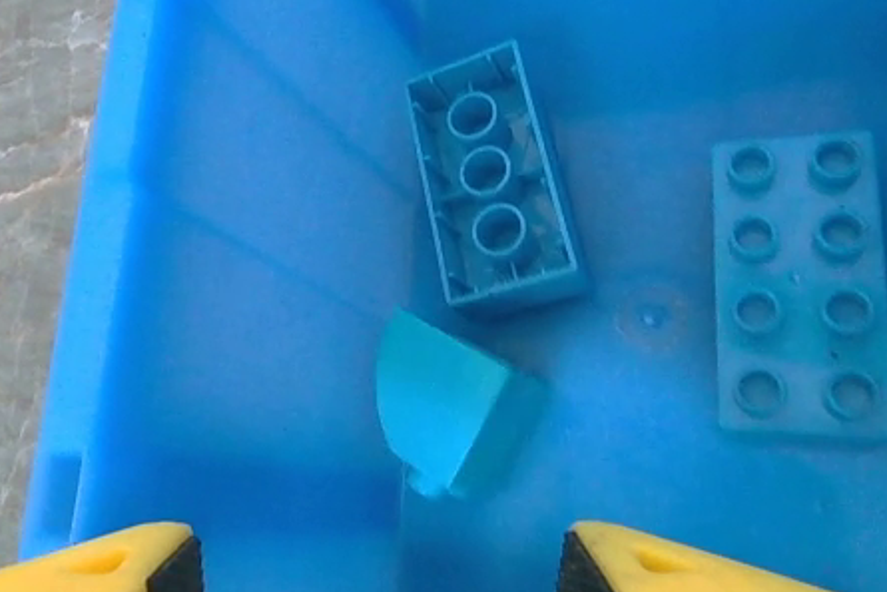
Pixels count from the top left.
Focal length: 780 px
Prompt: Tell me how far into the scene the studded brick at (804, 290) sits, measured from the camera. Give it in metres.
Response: approximately 0.157 metres

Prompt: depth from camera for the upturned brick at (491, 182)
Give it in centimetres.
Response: approximately 19.8 centimetres

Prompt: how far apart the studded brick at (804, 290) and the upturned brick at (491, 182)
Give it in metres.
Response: approximately 0.076 metres

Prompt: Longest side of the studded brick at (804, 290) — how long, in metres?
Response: approximately 0.063 metres

